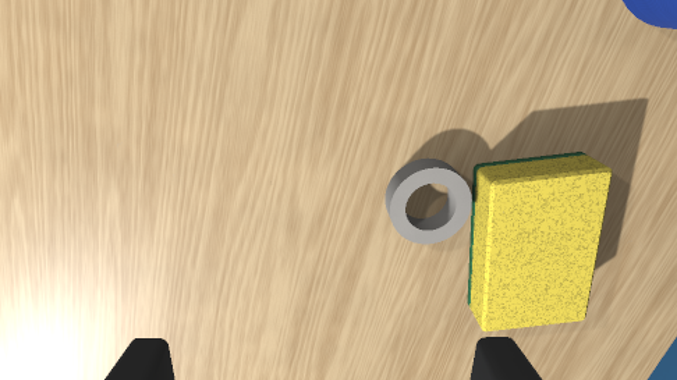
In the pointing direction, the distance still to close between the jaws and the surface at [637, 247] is 9 inches.
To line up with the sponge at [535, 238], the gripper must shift right.
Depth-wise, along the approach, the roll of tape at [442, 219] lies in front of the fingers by 8 inches.
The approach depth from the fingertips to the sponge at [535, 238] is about 7 inches.
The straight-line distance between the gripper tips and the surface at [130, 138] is 9 inches.
